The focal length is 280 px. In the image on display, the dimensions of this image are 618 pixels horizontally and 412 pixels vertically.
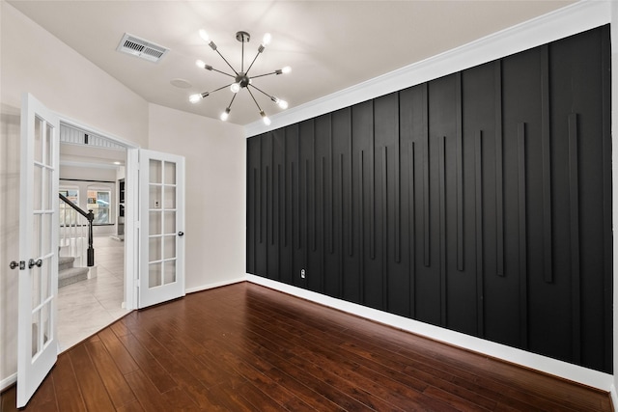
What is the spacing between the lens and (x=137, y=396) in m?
2.11

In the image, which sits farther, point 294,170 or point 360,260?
point 294,170

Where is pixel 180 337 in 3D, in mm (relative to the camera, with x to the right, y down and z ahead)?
(-1402, 1428, 3080)

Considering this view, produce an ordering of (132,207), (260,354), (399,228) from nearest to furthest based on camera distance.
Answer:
1. (260,354)
2. (399,228)
3. (132,207)

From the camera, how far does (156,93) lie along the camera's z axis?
12.8 feet

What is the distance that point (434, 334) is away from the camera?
3012mm

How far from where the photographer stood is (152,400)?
2.05m

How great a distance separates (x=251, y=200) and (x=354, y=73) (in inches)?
118

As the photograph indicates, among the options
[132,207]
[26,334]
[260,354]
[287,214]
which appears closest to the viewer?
[26,334]

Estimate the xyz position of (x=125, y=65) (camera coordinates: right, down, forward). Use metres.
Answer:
(-2.05, -1.57, 3.15)

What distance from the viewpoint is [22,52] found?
2301mm

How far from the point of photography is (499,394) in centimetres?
214

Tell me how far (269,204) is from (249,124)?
160 cm

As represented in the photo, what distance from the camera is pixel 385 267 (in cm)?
344

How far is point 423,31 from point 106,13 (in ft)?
8.89

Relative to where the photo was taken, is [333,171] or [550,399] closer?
[550,399]

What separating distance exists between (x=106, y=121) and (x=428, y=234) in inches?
155

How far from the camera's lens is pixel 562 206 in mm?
2309

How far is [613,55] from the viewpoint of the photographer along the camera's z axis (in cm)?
204

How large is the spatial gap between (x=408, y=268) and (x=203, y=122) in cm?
404

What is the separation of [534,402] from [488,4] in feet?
9.88

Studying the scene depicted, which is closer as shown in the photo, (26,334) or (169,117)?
(26,334)

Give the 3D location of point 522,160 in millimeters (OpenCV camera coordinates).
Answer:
(1873, -398, 2480)
